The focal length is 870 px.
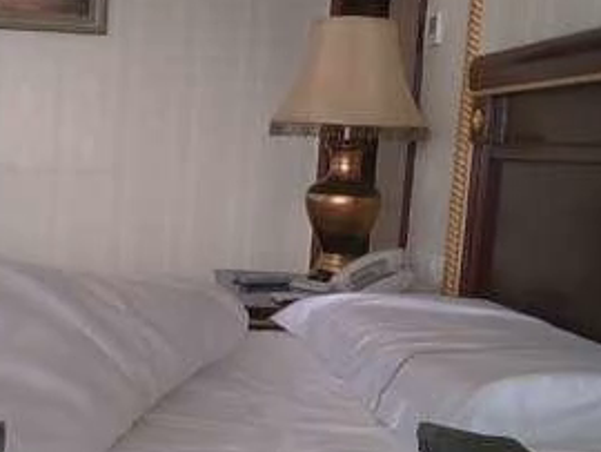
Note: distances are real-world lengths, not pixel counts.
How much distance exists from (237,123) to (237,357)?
2.197 m

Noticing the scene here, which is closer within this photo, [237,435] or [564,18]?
[237,435]

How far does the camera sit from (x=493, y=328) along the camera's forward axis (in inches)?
59.22

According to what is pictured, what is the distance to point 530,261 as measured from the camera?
1776mm

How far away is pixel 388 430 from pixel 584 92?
72.9 centimetres

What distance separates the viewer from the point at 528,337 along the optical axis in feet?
4.715

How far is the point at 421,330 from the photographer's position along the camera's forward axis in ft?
4.809

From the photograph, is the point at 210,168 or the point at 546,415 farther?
the point at 210,168

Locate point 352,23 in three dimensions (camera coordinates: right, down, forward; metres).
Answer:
(0.133, -0.538, 2.372)

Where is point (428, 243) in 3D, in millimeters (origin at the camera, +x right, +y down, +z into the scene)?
(339, 49, 2436)

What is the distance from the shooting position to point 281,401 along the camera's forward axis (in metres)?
1.345

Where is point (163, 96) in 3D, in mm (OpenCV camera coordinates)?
(-572, -538, 3604)

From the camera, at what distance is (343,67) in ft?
7.684

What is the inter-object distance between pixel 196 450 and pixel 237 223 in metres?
2.643

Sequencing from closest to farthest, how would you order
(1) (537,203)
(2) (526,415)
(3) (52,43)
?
(2) (526,415) → (1) (537,203) → (3) (52,43)

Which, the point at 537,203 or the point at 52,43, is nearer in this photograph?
the point at 537,203

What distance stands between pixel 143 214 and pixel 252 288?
1.473 metres

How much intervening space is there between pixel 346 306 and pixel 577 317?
1.315ft

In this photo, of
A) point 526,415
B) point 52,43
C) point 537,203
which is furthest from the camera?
point 52,43

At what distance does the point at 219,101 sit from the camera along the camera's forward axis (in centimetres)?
365.0

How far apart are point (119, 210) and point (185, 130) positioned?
0.437m

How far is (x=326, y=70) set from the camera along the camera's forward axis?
2361 mm

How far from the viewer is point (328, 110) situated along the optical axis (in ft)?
7.621
